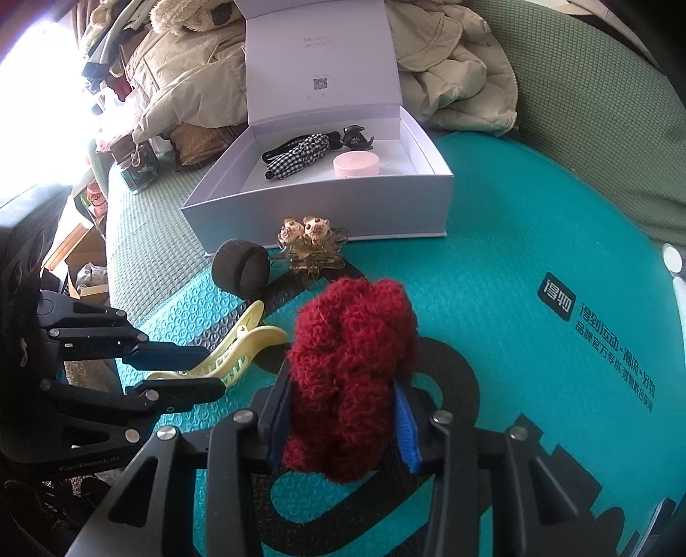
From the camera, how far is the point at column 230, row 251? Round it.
Around 17 centimetres.
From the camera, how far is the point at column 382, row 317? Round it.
Around 12 centimetres.
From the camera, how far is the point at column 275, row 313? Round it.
Around 19 centimetres.
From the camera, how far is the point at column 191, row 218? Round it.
Around 19 centimetres.
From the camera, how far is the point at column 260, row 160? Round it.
Around 34 centimetres.
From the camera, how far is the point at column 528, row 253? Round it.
Around 20 centimetres.
